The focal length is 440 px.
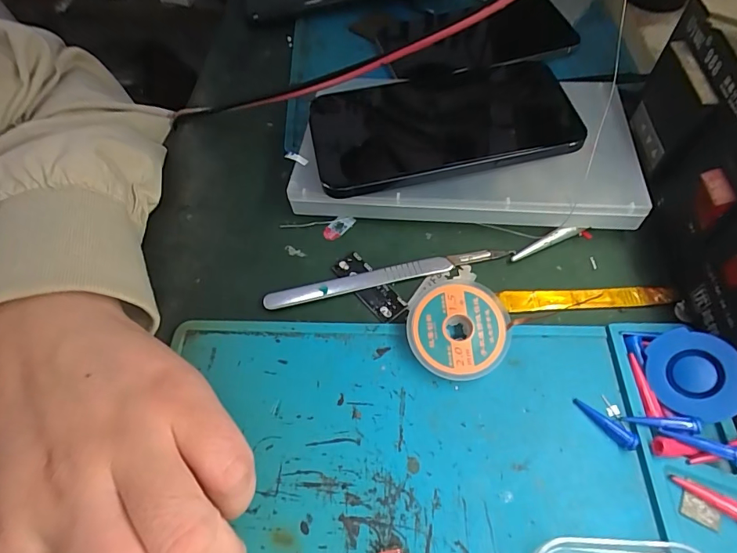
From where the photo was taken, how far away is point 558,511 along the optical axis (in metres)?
0.167

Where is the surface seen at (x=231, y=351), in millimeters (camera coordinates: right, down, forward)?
(-65, 35, 210)

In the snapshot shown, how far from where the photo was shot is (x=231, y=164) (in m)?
0.281

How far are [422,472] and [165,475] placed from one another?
0.314 ft

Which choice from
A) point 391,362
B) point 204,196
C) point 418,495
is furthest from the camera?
point 204,196

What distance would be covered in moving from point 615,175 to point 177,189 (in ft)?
0.852

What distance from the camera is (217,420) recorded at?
0.155 m

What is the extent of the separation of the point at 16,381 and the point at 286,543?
11.2 cm

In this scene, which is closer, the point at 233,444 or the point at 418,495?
the point at 233,444

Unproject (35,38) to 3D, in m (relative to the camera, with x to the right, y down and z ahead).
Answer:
(-0.200, -0.143, 0.273)

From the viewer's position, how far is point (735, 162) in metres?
0.173

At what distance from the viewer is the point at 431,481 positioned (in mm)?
176

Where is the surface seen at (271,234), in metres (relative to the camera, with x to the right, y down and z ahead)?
(-0.055, -0.024, 0.251)

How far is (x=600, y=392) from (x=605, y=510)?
0.047 m

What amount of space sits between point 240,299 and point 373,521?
120mm

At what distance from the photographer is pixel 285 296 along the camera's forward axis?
22.4 cm

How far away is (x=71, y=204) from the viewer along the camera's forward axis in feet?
0.679

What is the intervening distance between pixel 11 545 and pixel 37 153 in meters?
0.163

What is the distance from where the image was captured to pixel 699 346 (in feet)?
0.583

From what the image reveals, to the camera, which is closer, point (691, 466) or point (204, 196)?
point (691, 466)

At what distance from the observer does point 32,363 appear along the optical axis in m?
0.159

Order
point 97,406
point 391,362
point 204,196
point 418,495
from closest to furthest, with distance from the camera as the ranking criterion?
point 97,406 < point 418,495 < point 391,362 < point 204,196
